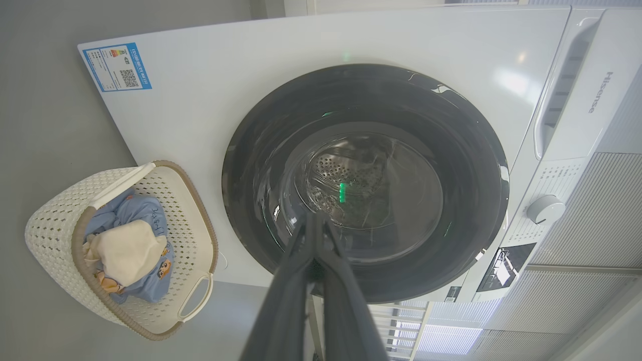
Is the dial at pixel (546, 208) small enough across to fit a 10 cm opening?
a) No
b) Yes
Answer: b) Yes
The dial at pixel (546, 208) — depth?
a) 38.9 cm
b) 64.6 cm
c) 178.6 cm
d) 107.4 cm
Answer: a) 38.9 cm
